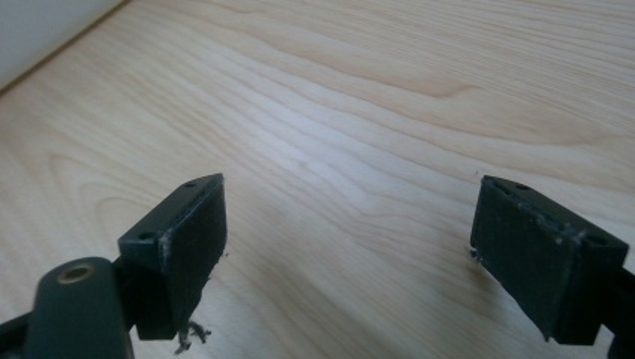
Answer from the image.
The point at <411, 30> lies at roughly 165mm from the camera.
The point at <364, 42> lies at roughly 167mm from the camera.
The point at <361, 35> lies at roughly 169mm from the camera.
The point at <409, 156> lies at roughly 130mm from the camera.
